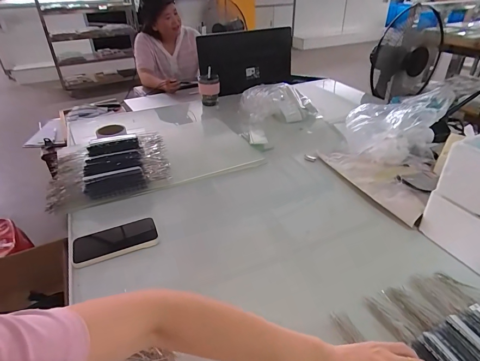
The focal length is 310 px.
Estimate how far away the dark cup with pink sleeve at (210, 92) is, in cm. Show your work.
Edge pixels: (207, 75), (207, 106)
Actual size ~ 12.5 cm
Size in pixels = 106 - 75 = 31 px
Depth = focal length * actual size / size in pixels = 310 * 12.5 / 31 = 125.0 cm
